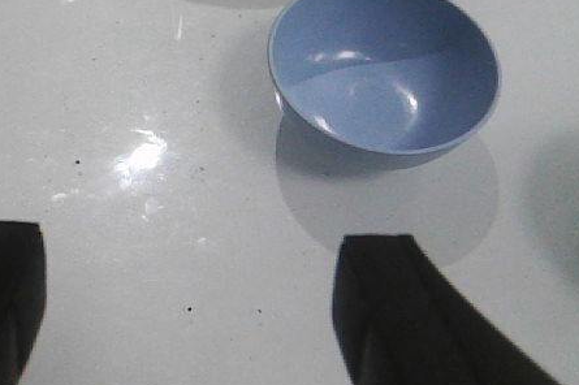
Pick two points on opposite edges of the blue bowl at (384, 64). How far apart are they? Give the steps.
Physical size ≈ 13.3 cm
Edge pixels: (268, 43), (497, 89)
Size in pixels = √((497 - 268)² + (89 - 43)²) = 234 px
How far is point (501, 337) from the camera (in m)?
0.084
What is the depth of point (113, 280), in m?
0.358
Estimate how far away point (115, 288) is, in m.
0.355
